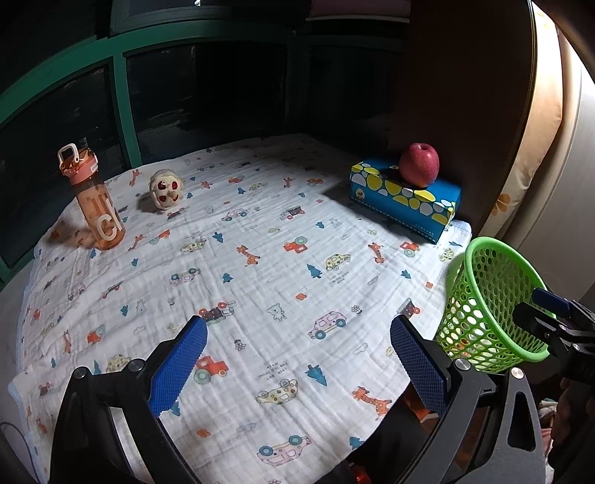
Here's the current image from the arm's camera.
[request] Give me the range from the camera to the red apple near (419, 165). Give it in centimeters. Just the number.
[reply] 34.6
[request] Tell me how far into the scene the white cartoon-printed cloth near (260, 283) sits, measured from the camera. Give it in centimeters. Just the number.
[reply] 33.0
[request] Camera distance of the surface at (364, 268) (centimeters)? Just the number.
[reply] 35.5
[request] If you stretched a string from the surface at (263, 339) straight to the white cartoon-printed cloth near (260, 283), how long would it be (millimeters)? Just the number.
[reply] 89
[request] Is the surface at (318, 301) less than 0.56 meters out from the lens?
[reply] yes
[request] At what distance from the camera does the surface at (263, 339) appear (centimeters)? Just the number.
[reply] 26.8
